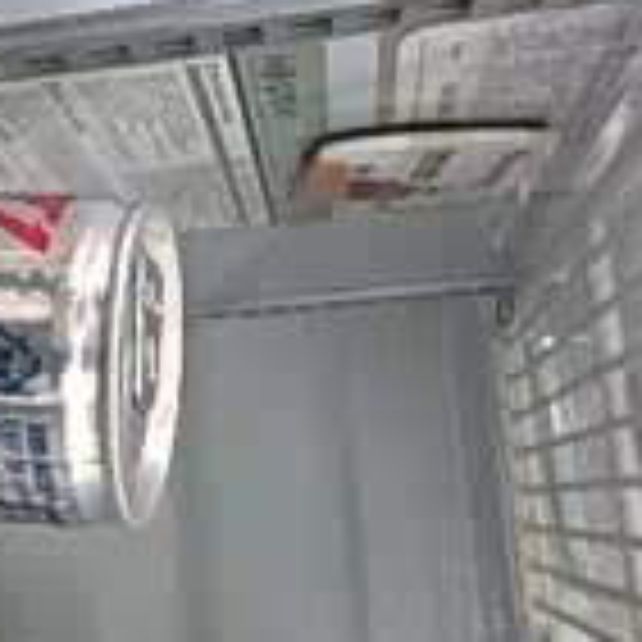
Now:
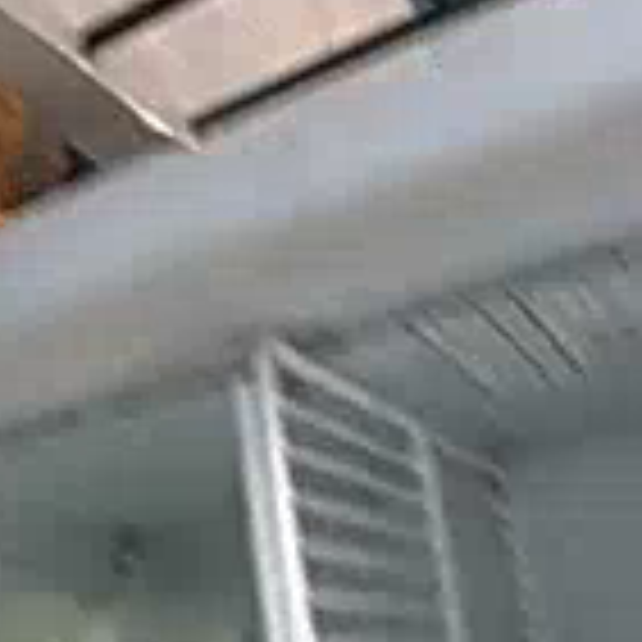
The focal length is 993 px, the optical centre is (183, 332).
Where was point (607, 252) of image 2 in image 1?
out of view
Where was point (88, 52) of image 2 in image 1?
out of view
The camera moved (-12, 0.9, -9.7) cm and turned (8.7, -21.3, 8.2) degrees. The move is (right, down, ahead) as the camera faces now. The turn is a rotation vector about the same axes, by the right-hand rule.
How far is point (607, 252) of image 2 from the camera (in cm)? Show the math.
Same point in image 1: out of view, so can't triangulate
Estimated depth: about 32.7 cm
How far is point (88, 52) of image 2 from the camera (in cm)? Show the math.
Same point in image 1: out of view, so can't triangulate
Estimated depth: about 136.9 cm
